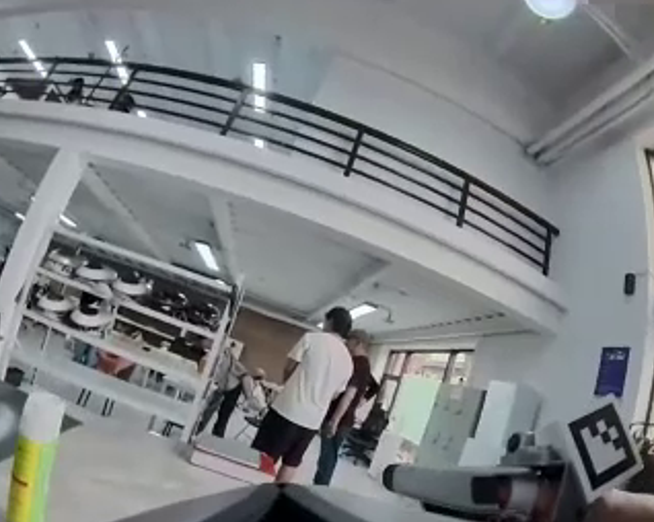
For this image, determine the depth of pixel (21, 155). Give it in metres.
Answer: 3.20
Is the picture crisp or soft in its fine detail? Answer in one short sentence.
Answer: The picture is soft, with fine details looking blurry.
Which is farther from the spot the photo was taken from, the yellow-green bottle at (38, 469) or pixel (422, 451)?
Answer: pixel (422, 451)
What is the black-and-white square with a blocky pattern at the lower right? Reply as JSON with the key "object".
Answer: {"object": "fiducial marker"}
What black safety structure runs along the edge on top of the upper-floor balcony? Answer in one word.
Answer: Railing
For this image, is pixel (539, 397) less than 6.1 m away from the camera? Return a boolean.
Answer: True
